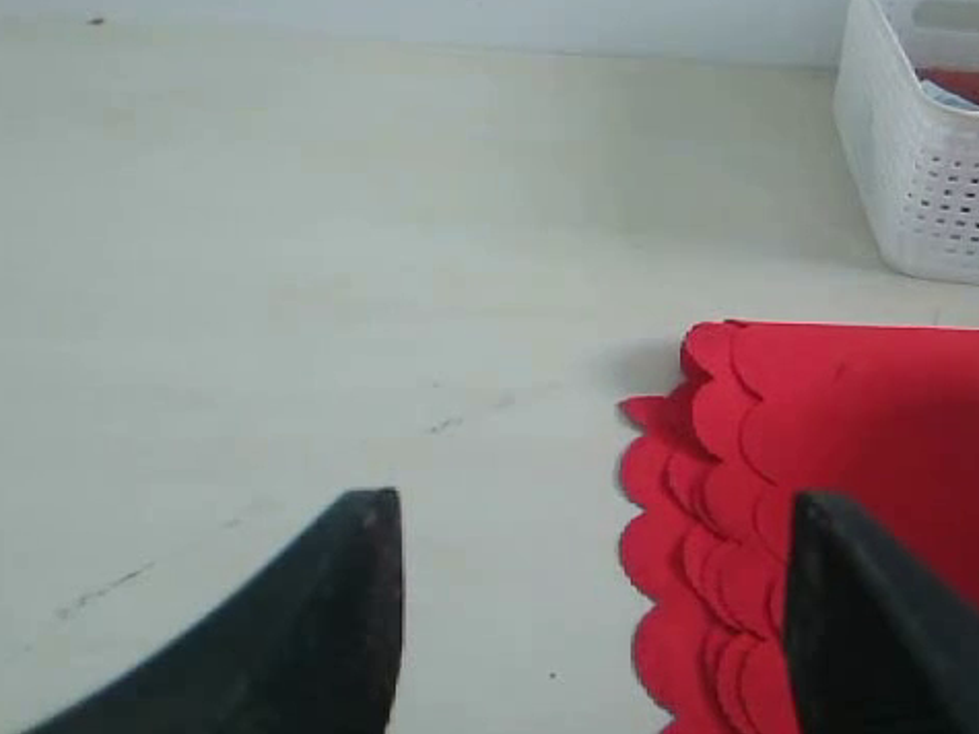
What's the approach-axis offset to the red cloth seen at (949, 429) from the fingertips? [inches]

9.7

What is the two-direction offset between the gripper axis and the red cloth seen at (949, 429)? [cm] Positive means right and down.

(13.4, 11.4)

